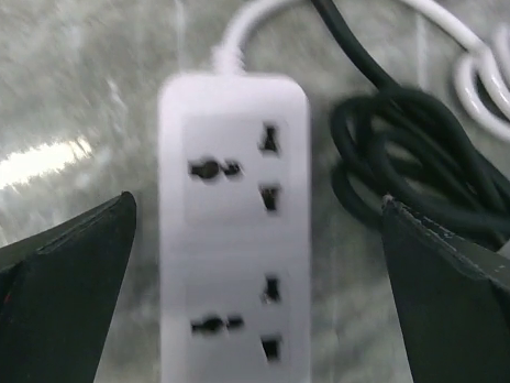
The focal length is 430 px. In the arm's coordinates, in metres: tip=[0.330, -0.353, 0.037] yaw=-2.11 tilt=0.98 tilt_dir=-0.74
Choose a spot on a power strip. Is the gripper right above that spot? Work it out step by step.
Power strip: pixel (233, 131)
Where the gripper would land: (257, 208)
Error right in the picture ≈ -0.010 m
Error up in the picture ≈ 0.025 m
Picture right, in the arm's axes = (cos(yaw), sin(yaw)) = (cos(-2.11), sin(-2.11)) = (-0.513, -0.858)
Picture up, in the arm's axes = (-sin(yaw), cos(yaw)) = (0.858, -0.513)
Move = error right · picture right + error up · picture up = -0.010 · (-0.513, -0.858) + 0.025 · (0.858, -0.513) = (0.027, -0.004) m
Target = tip + move = (0.330, -0.353) + (0.027, -0.004) = (0.357, -0.357) m
Length of the move = √(0.027² + (-0.004)²) = 0.027 m
Lined up (within 0.02 m)? 0.027 ≥ 0.02, so no
